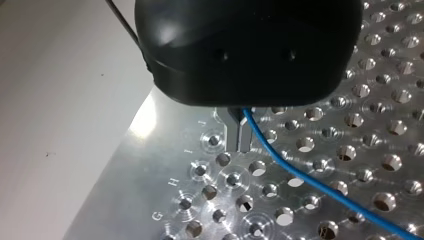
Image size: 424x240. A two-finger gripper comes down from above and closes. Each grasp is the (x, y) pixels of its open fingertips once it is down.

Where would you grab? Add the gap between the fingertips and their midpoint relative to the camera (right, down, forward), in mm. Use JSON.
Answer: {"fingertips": [[258, 174], [284, 130]], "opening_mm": 28, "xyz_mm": [29, 12, 159]}

